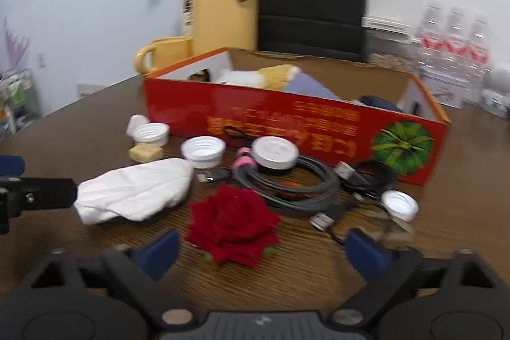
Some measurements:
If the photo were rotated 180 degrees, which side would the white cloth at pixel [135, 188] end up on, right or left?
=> right
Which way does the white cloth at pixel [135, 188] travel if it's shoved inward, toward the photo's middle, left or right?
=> right
